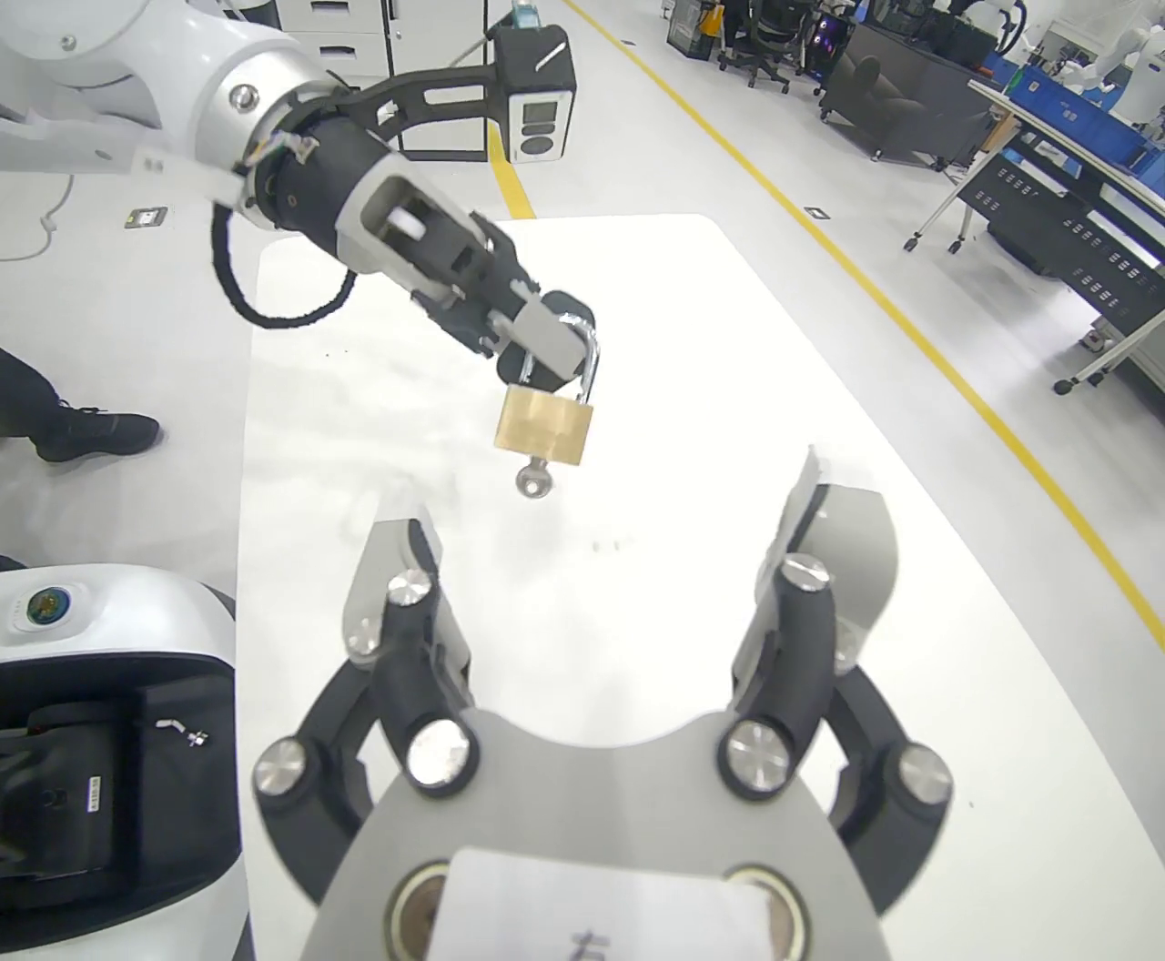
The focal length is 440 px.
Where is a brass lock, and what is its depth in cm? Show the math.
Pixel: (545, 424)
Opposite edges: (506, 395), (591, 417)
Size in the image = √((591 - 506)² + (417 - 395)²) = 88 px
True size ≈ 4.3 cm
Distance = focal length · true size / size in the image = 440 · 4.3 / 88 = 21.5 cm
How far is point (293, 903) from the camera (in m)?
0.21
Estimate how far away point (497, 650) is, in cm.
29.2
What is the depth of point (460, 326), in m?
0.22
